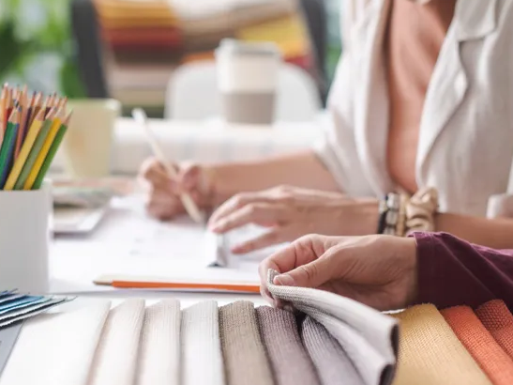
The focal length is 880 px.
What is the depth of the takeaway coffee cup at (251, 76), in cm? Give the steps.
Endpoints: (246, 41), (246, 123)
Real size ≈ 16.6 cm
Apparent size = 123 - 41 = 82 px
Distance = focal length × real size / apparent size = 880 × 16.6 / 82 = 178.1 cm
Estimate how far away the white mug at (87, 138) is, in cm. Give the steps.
Endpoints: (94, 98), (83, 178)
Real size ≈ 13.6 cm
Apparent size = √((94 - 83)² + (178 - 98)²) = 81 px
Distance = focal length × real size / apparent size = 880 × 13.6 / 81 = 147.8 cm
